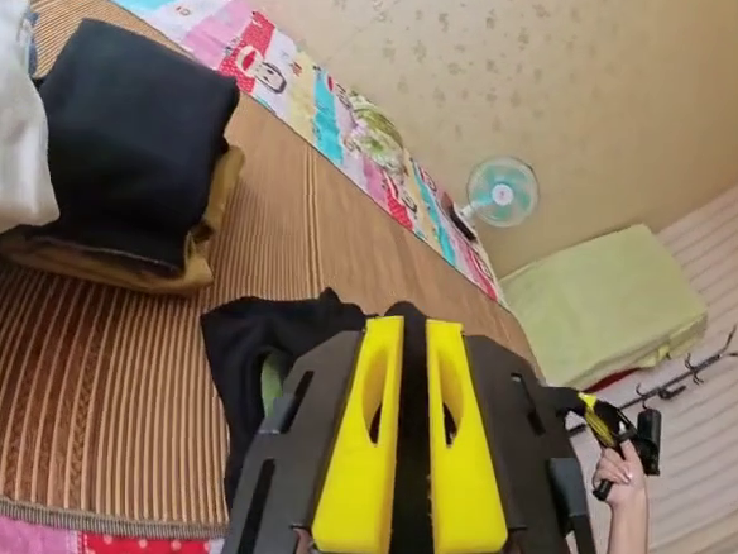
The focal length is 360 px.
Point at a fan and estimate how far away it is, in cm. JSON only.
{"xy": [501, 191], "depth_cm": 172.3}
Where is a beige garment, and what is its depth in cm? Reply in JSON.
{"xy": [168, 285], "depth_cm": 31.5}
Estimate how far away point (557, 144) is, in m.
1.823
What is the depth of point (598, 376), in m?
2.288
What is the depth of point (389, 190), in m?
1.225
